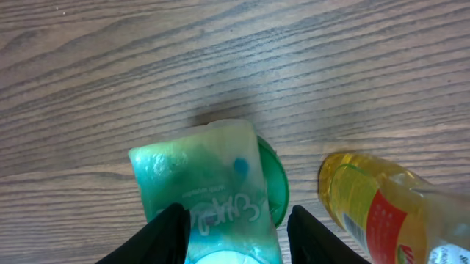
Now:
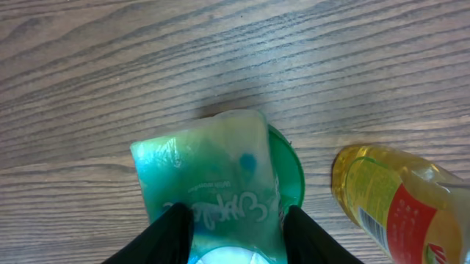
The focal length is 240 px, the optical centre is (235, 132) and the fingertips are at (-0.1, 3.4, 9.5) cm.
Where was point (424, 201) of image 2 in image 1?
[397, 205]
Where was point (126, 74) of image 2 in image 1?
[120, 85]
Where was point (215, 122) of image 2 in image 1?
[209, 130]
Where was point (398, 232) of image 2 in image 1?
[375, 235]
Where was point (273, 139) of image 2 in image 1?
[261, 148]
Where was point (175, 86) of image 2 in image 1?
[167, 97]
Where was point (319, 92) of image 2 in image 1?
[306, 102]
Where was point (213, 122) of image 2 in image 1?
[206, 130]
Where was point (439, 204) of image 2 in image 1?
[410, 208]
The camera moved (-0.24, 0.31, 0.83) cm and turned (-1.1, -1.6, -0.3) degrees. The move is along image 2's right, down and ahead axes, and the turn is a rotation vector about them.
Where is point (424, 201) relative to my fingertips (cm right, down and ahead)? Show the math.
In image 1: (397, 205)
Lens distortion: small
Corrected for the turn = (397, 205) rotated by (1.1, 1.6, 0.3) degrees = (406, 202)
Disparity in x = 406 − 424 = -18 px
Pixels from centre = 406 − 235 = 171 px
Depth = (focal length × move right − pixels from centre × move ahead) ÷ disparity = (240 × (-0.24) − 171 × 0.83) ÷ (-18) = (-57.6 − 141.93) ÷ (-18) = -199.53 ÷ (-18) = 11.1 cm
Right of the camera ≈ 8.9 cm
Down from the camera ≈ 3.2 cm
Offset = (right, down, depth) − fingertips = (8.9, 3.2, 11.1) − (-0.1, 3.4, 9.5) = (9.0, -0.2, 1.6) cm
Would the fingertips close on that exact spot? no
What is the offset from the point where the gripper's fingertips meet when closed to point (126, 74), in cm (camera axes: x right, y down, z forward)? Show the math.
In image 1: (120, 85)
Lens distortion: small
Corrected for the turn = (120, 85) rotated by (1.1, 1.6, 0.3) degrees = (128, 80)
Disparity in y = 80 − 74 = 6 px, too small to triangulate
Estimated depth ≈ 19.3 cm
Right of the camera = (x − centre x) × depth ÷ focal length = (126 − 235) × 19.3 ÷ 240 = -8.8 cm
Down from the camera = (y − centre y) × depth ÷ focal length = (74 − 132) × 19.3 ÷ 240 = -4.7 cm
Offset = (right, down, depth) − fingertips = (-8.8, -4.7, 19.3) − (-0.1, 3.4, 9.5) = (-8.7, -8.1, 9.8) cm
Would the fingertips close on that exact spot? no
